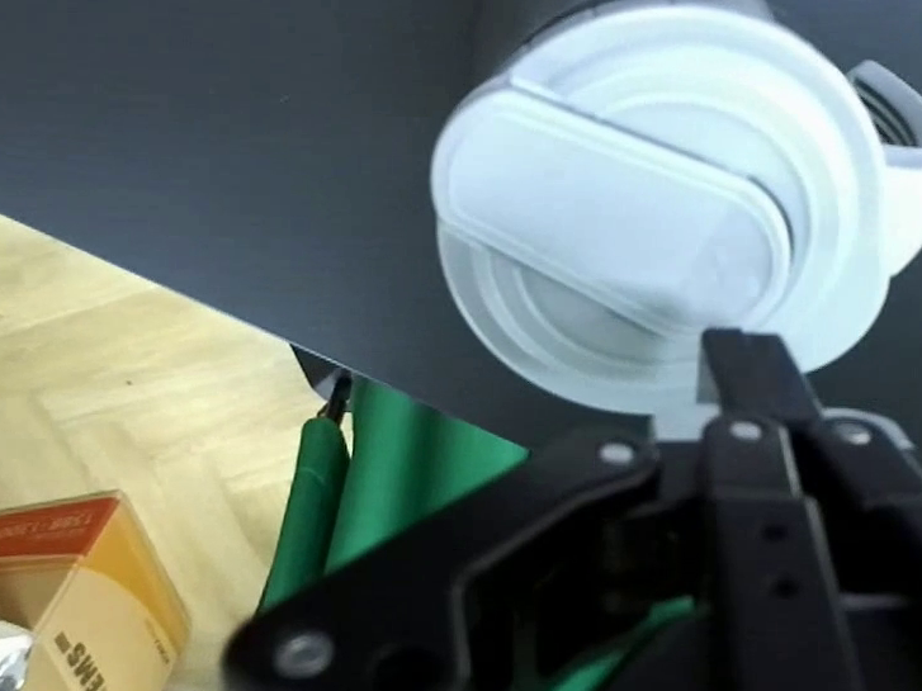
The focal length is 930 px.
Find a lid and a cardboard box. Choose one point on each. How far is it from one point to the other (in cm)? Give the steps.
Lid: at (661, 155), depth ≈ 17.0 cm
Cardboard box: at (31, 586), depth ≈ 131.3 cm
Difference across the image ≈ 90.4 cm
Depth difference = 131.3 − 17.0 = 114.3 cm
Total distance = √(difference across the image² + depth difference²) = √(90.4² + 114.3²) = 145.7 cm
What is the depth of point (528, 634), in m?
0.11
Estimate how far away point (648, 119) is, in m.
0.17
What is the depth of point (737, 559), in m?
0.09
